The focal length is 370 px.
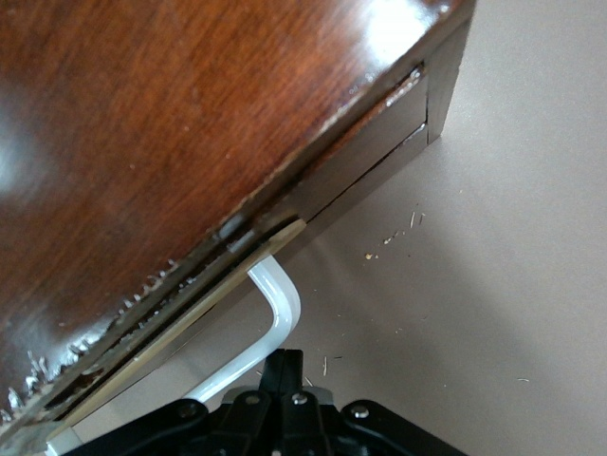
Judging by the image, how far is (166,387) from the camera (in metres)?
0.370

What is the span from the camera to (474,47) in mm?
246

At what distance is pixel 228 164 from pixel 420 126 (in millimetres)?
102

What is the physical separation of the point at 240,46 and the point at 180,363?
1.143ft

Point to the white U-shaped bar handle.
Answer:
(286,308)

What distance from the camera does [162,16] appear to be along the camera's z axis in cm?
8.0

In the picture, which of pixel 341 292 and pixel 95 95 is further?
pixel 341 292

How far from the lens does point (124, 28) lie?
83 millimetres

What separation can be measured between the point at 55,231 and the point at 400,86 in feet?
0.312

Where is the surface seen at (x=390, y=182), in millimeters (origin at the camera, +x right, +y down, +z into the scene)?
(63, -37, 275)

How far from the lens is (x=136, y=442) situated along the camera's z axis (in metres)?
0.096

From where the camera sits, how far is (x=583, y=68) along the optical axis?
229 millimetres

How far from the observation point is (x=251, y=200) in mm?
80

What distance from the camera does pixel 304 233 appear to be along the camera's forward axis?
0.301 metres

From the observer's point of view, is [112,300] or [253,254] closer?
[112,300]

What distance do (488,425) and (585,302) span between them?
116 mm

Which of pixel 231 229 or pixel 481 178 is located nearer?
pixel 231 229

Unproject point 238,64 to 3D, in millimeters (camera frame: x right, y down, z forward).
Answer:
(-14, -35, 76)
